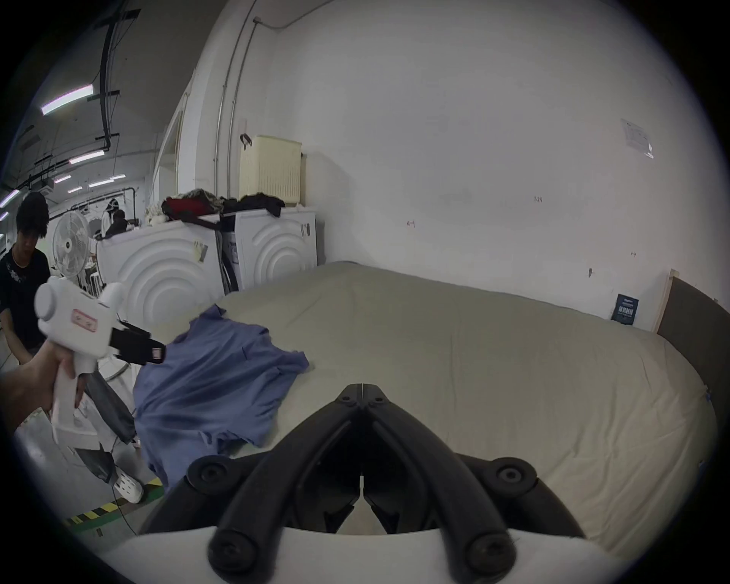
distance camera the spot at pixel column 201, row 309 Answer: 62.9 cm.
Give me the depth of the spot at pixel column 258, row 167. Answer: 104.8 cm.
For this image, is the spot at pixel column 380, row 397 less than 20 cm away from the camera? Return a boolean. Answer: True
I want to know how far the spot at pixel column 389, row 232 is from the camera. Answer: 118.3 cm.
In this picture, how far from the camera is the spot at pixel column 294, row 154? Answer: 121.3 cm.
